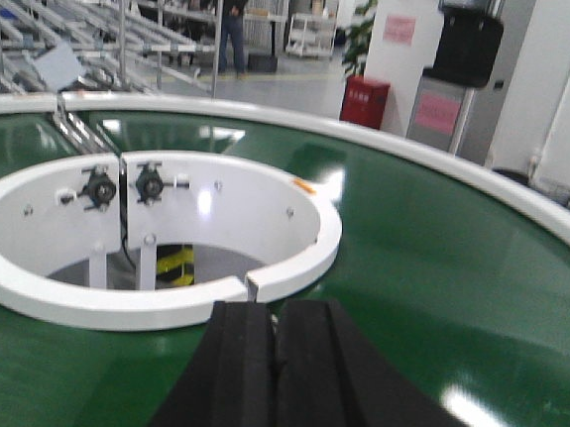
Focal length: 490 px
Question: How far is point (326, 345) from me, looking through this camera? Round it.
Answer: Close to 10 cm.

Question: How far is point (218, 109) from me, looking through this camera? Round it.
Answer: Close to 160 cm.

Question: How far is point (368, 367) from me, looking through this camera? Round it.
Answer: Close to 9 cm.

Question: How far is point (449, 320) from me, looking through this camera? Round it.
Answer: Close to 75 cm.

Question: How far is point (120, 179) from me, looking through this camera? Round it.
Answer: Close to 106 cm.

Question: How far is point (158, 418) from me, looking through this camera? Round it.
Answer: Close to 8 cm.

